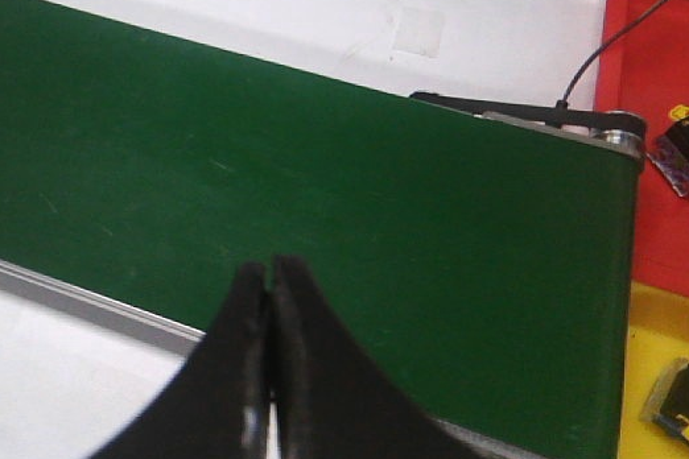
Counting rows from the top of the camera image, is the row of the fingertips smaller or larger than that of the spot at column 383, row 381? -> smaller
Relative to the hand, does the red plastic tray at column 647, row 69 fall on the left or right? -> right
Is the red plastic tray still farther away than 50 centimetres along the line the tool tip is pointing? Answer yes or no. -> no
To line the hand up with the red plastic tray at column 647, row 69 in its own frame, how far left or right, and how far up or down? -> right by 24.3 centimetres and down by 3.9 centimetres
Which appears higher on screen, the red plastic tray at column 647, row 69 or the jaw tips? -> the red plastic tray at column 647, row 69
